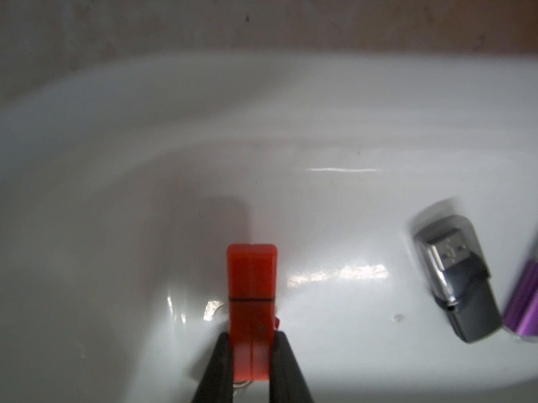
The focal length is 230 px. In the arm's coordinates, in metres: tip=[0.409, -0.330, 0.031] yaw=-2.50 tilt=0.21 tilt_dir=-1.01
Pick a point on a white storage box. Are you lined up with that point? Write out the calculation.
White storage box: at (294, 108)
Going straight down, the gripper lands at: (259, 342)
Gap right in the image ≈ 0.013 m
Gap up in the image ≈ 0.084 m
Image right, in the arm's axes = (cos(yaw), sin(yaw)) = (cos(-2.50), sin(-2.50)) = (-0.801, -0.598)
Image up, in the arm's axes = (-sin(yaw), cos(yaw)) = (0.598, -0.801)
Move = gap right × image right + gap up × image up = 0.013 × (-0.801, -0.598) + 0.084 × (0.598, -0.801) = (0.040, -0.075) m
Goal = tip + move = (0.409, -0.330) + (0.040, -0.075) = (0.449, -0.405) m
Length of the move = √(0.040² + (-0.075)²) = 0.085 m
Lined up (within 0.02 m)? 0.085 ≥ 0.02, so no
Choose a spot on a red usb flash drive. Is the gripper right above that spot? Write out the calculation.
Red usb flash drive: at (252, 278)
Going straight down, the gripper lands at: (259, 342)
Gap right in the image ≈ -0.002 m
Gap up in the image ≈ 0.032 m
Image right, in the arm's axes = (cos(yaw), sin(yaw)) = (cos(-2.50), sin(-2.50)) = (-0.801, -0.598)
Image up, in the arm's axes = (-sin(yaw), cos(yaw)) = (0.598, -0.801)
Move = gap right × image right + gap up × image up = -0.002 × (-0.801, -0.598) + 0.032 × (0.598, -0.801) = (0.021, -0.024) m
Goal = tip + move = (0.409, -0.330) + (0.021, -0.024) = (0.430, -0.354) m
Length of the move = √(0.021² + (-0.024)²) = 0.032 m
Lined up (within 0.02 m)? 0.032 ≥ 0.02, so no
